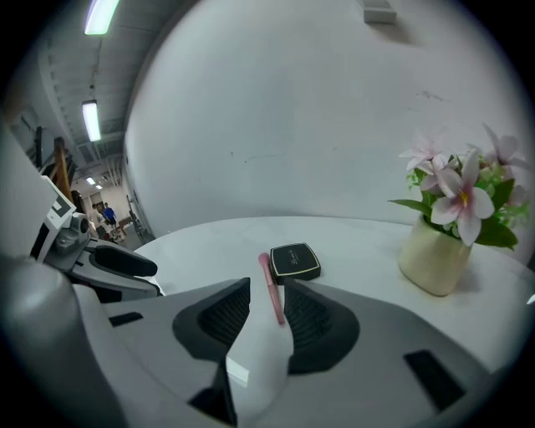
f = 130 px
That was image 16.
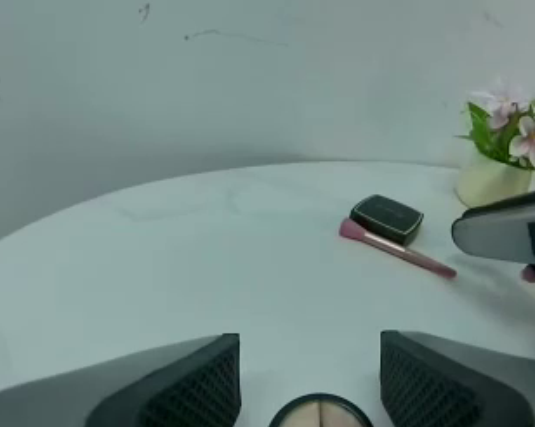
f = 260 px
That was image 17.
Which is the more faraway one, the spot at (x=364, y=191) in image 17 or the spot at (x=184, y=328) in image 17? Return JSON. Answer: {"result": "spot at (x=364, y=191) in image 17"}
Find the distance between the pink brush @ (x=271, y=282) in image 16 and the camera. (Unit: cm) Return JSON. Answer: {"result_cm": 15.7}
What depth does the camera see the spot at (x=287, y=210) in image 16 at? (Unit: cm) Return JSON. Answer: {"result_cm": 37.1}
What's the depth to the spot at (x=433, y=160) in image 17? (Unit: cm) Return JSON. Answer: {"result_cm": 44.5}
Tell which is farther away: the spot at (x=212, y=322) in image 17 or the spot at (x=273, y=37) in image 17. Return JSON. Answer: {"result": "spot at (x=273, y=37) in image 17"}
